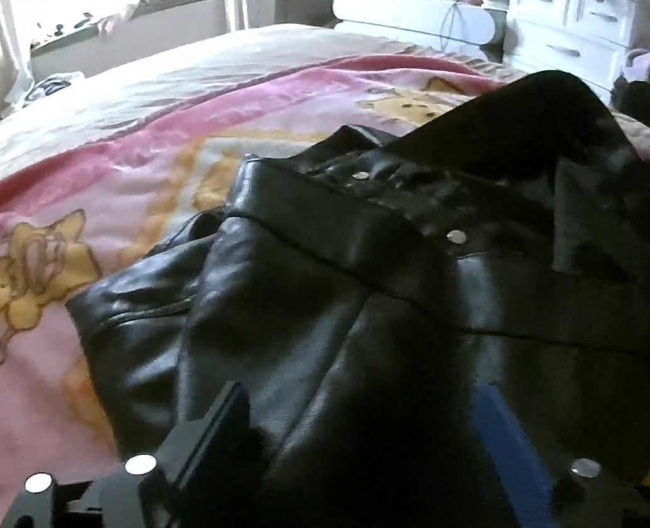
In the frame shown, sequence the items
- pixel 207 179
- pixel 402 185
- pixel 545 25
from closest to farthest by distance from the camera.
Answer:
pixel 402 185, pixel 207 179, pixel 545 25

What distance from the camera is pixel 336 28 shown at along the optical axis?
2.077 meters

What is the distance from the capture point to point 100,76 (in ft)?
3.821

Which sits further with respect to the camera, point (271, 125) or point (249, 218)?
point (271, 125)

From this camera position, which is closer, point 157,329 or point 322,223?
point 157,329

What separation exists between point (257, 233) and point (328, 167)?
0.131m

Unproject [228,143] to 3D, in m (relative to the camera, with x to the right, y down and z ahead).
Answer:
(-0.121, -0.151, 0.455)

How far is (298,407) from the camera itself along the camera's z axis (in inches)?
5.00

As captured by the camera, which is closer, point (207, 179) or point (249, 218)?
point (249, 218)

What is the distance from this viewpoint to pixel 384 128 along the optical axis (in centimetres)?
45.2

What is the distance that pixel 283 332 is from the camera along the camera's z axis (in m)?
0.160

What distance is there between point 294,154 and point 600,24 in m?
1.348

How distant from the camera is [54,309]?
269 millimetres

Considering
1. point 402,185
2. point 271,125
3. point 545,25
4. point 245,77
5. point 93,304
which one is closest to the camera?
point 93,304

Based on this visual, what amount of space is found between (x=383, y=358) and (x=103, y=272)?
263 millimetres

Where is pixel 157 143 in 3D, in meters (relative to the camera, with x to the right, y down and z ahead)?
(-0.239, -0.172, 0.495)

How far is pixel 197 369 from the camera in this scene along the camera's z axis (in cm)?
14.8

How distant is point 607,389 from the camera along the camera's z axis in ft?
0.389

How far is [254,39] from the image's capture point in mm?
1168

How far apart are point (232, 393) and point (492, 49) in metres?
1.746

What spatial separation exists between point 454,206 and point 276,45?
39.87 inches

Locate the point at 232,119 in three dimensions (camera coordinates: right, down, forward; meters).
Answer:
(-0.135, -0.209, 0.519)

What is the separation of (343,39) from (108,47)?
1.919 m
